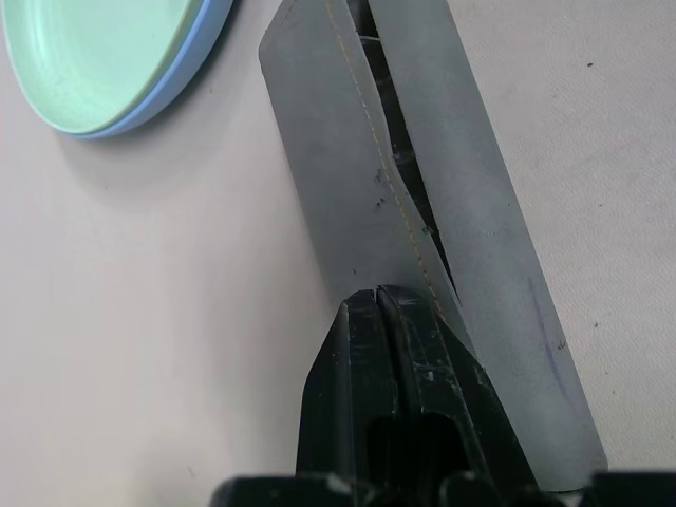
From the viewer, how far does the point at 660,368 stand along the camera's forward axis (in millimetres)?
108

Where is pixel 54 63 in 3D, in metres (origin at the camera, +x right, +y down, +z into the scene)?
(-0.174, -0.118, 0.253)

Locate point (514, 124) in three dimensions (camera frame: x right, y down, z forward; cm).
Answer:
(5.1, -3.8, 11.9)

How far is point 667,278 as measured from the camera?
106 millimetres

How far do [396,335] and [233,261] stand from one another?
11.8 cm

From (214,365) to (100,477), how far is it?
132mm

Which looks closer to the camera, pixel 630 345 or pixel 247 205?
pixel 630 345

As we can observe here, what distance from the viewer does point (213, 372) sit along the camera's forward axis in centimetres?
19.3

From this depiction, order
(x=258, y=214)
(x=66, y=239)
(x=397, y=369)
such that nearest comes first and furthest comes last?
(x=397, y=369)
(x=258, y=214)
(x=66, y=239)

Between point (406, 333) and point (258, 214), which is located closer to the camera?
point (406, 333)

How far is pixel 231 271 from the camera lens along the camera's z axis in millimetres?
182

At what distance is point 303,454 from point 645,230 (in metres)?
0.104

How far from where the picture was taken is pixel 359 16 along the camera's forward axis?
0.359ft

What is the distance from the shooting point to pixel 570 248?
11.5cm

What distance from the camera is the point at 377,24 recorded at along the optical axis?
0.350 ft

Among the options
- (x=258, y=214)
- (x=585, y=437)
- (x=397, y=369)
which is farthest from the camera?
(x=258, y=214)

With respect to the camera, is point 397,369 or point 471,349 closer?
point 397,369

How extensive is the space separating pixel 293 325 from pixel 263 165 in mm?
66

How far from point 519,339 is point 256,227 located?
11.3 centimetres

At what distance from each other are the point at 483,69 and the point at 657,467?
0.393 ft

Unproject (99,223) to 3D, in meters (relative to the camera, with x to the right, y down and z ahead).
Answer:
(-0.136, -0.018, 0.235)

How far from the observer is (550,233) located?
116 mm

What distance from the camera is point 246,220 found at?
0.176m
